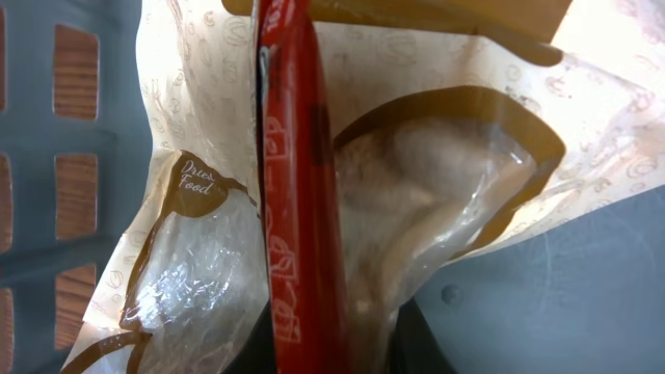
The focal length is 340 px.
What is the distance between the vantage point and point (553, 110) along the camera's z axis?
74 mm

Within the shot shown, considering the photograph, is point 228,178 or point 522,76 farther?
point 228,178

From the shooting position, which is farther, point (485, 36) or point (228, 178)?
point (228, 178)

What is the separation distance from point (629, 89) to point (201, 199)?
11.2 cm

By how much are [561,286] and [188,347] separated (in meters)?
0.111

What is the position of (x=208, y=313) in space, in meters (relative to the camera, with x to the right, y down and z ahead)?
(-0.037, 0.037, 0.100)

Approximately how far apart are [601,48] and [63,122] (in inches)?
5.39

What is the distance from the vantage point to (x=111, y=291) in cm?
10.7

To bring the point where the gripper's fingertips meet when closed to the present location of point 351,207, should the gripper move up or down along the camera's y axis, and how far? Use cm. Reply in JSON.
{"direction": "up", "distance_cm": 2.9}

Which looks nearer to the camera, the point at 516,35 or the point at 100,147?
the point at 516,35

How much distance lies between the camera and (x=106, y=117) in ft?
0.341

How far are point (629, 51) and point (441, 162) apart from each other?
4.6 cm

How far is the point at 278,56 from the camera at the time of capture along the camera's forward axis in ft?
0.200

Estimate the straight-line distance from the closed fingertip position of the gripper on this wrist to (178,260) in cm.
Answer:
4.9

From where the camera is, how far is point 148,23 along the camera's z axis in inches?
3.70

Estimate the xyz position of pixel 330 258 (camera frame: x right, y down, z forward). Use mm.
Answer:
(-1, 14, 67)

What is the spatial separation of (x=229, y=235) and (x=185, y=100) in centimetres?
4.1

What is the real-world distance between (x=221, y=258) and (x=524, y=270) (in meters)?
0.087

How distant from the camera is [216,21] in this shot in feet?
0.273

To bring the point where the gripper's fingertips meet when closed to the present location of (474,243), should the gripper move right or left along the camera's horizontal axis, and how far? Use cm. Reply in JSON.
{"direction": "right", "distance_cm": 3.5}

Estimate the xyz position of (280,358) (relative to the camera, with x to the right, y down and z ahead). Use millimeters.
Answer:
(-10, 31, 61)

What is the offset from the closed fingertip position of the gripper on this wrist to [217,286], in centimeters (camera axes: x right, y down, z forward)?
(-3.3, -0.5, 0.4)

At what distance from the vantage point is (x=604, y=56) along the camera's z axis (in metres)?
0.072

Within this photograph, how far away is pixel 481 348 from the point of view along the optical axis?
0.101 metres

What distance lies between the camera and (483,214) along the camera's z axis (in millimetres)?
78
